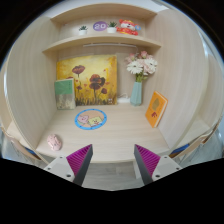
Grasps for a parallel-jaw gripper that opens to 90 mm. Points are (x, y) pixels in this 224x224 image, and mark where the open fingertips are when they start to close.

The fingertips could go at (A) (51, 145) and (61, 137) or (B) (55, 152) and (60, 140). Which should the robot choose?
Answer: B

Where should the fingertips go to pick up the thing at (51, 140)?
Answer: [[48, 147], [60, 139]]

